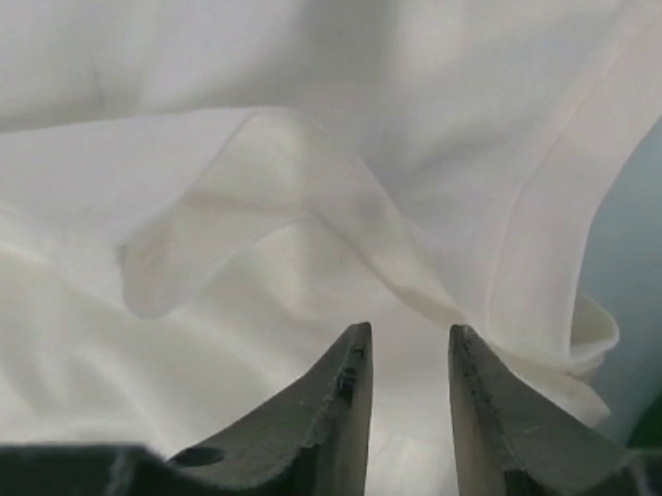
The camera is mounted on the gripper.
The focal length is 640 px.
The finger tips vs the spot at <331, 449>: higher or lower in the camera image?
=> higher
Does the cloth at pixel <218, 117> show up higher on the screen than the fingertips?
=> yes
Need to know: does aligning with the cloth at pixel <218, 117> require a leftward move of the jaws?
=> yes
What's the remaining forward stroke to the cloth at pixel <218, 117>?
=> 0.056 metres
